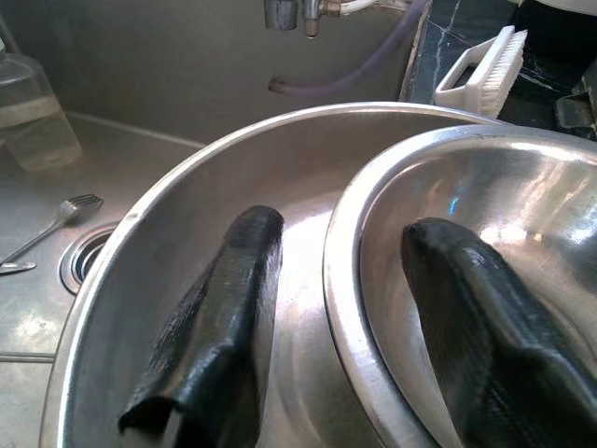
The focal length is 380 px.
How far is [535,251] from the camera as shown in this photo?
133 mm

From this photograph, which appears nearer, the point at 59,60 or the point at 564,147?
the point at 564,147

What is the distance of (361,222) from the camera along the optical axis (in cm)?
9.1

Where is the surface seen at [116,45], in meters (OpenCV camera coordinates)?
(-0.218, -0.211, 0.440)

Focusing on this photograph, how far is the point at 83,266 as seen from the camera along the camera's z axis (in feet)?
1.358

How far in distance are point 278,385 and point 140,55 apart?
45.0cm

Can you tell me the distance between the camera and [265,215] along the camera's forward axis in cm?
9.8

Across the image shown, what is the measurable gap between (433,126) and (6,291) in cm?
44.5

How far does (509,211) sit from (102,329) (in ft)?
0.438

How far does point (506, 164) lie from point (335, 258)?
77 millimetres

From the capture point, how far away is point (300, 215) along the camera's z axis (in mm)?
154

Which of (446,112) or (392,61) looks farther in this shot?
(392,61)

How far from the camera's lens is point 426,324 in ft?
0.275

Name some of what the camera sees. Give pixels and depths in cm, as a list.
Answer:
- smaller bowl (484, 187): 12.4 cm

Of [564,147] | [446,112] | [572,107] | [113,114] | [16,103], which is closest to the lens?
[564,147]

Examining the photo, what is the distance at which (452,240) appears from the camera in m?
0.079

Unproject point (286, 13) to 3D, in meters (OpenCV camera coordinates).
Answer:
(-0.007, -0.135, 0.239)

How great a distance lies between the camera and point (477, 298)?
63mm
